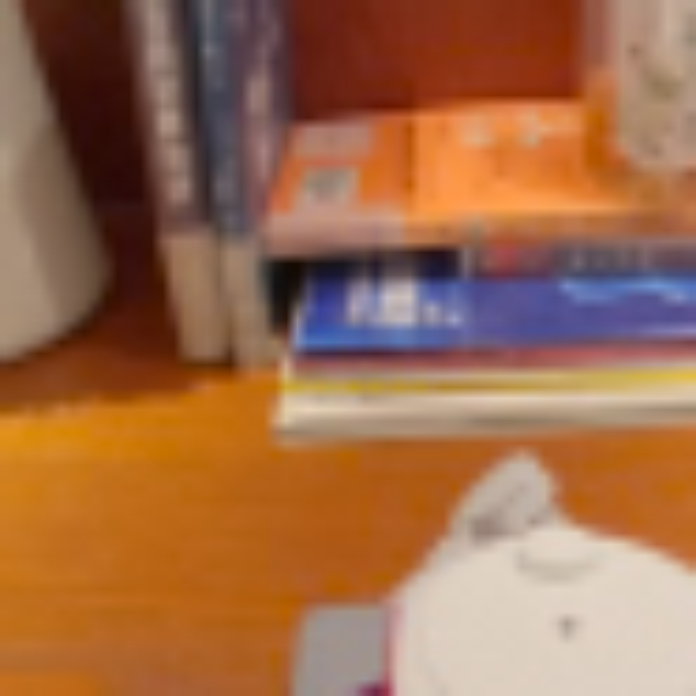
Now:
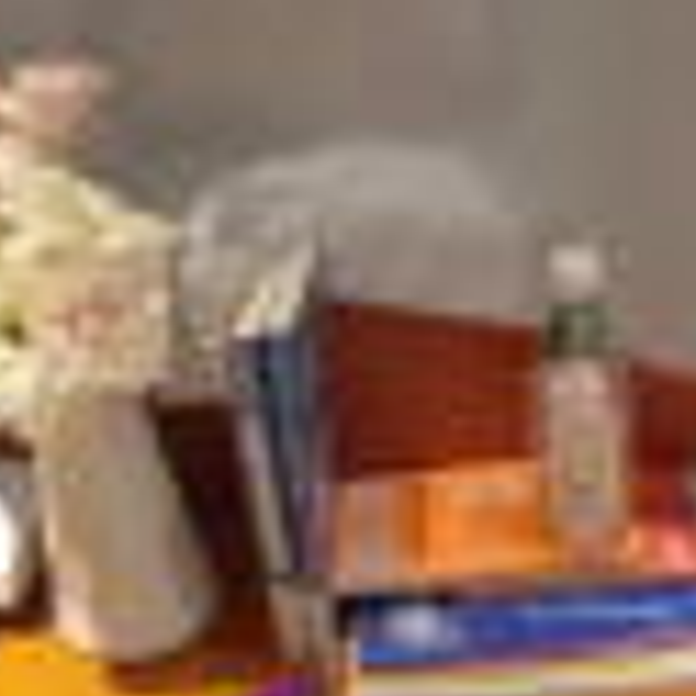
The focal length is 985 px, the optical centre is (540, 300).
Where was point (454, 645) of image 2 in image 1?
[452, 332]
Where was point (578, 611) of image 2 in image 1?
[646, 290]
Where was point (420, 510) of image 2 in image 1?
[408, 150]
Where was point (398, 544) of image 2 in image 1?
[371, 186]
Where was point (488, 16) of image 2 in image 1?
out of view
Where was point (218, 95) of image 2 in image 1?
out of view
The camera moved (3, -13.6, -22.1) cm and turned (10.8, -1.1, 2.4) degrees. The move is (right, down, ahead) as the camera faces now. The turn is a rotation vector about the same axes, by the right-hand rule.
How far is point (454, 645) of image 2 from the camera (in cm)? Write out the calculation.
Same point in image 1: (452, 332)
Lens distortion: too large to triangulate
Depth by eye ≈ 60.5 cm
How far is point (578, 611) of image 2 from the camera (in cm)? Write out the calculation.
Same point in image 1: (646, 290)
Lens distortion: too large to triangulate
Depth by eye ≈ 63.1 cm
